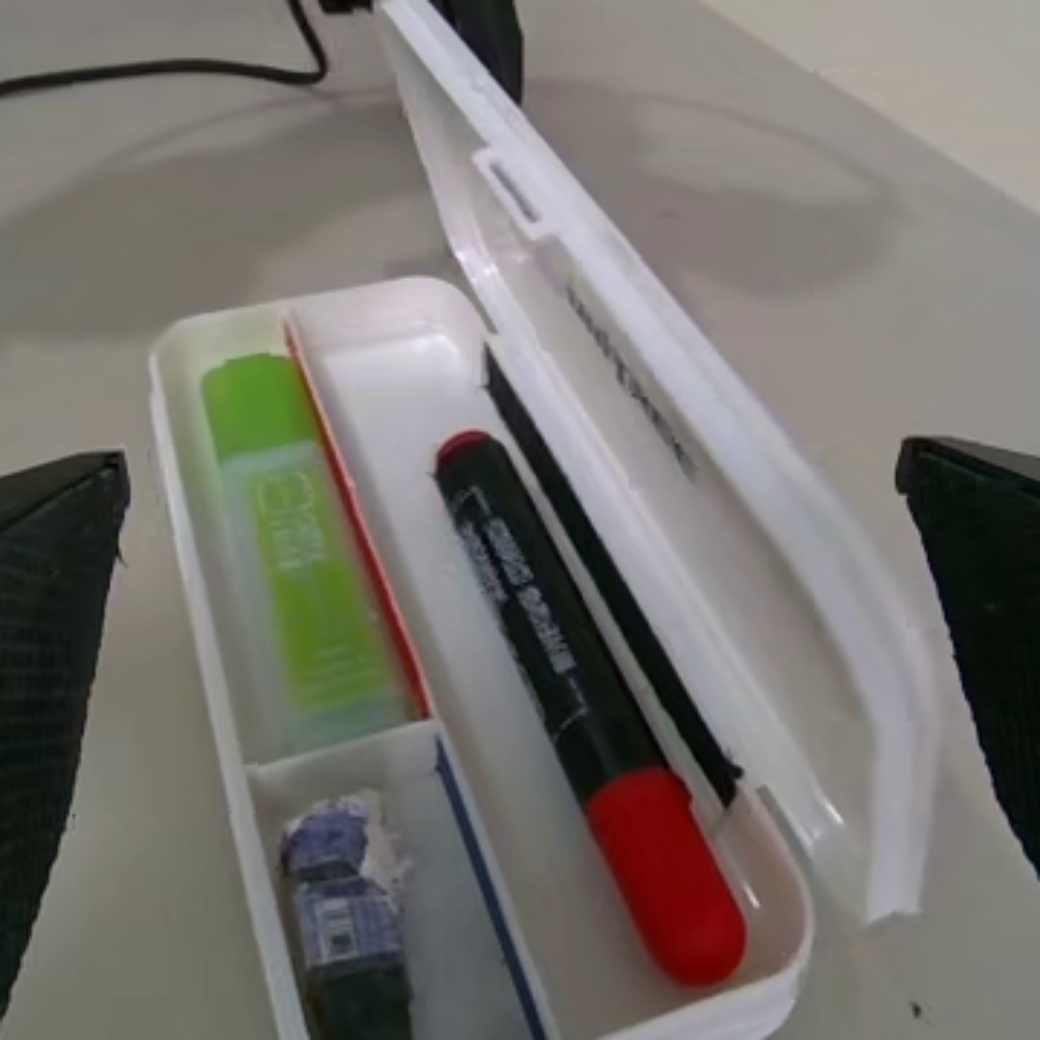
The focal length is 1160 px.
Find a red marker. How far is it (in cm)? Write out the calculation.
Location: (577, 670)
Opposite edges: (546, 729), (631, 691)
Apparent size = sqrt((631 - 546)^2 + (729 - 691)^2) = 93 px
Physical size: about 1.7 cm
Depth = focal length * physical size / apparent size = 1160 * 1.7 / 93 = 21.2 cm
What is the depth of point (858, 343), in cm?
32.3
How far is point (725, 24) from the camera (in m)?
0.49
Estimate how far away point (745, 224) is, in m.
0.37
